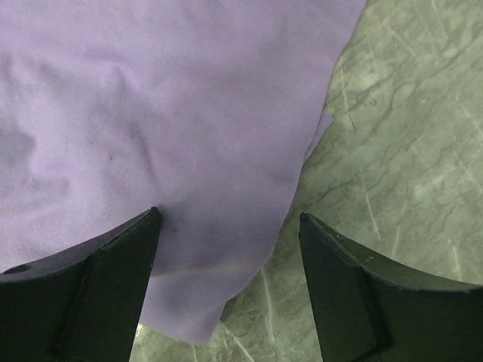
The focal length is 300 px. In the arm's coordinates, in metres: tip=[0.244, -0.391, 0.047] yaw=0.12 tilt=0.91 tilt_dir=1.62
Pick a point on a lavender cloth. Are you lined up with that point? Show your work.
Lavender cloth: pixel (179, 107)
Going straight down, the gripper lands at: (226, 214)
Error right in the picture ≈ -0.029 m
Error up in the picture ≈ 0.063 m
Picture right, in the arm's axes = (cos(yaw), sin(yaw)) = (cos(0.12), sin(0.12)) = (0.993, 0.120)
Picture up, in the arm's axes = (-sin(yaw), cos(yaw)) = (-0.120, 0.993)
Move = error right × picture right + error up × picture up = -0.029 × (0.993, 0.120) + 0.063 × (-0.120, 0.993) = (-0.036, 0.059) m
Goal = tip + move = (0.244, -0.391) + (-0.036, 0.059) = (0.208, -0.332) m
Length of the move = √((-0.036)² + 0.059²) = 0.069 m
Lined up (within 0.02 m)? 0.069 ≥ 0.02, so no
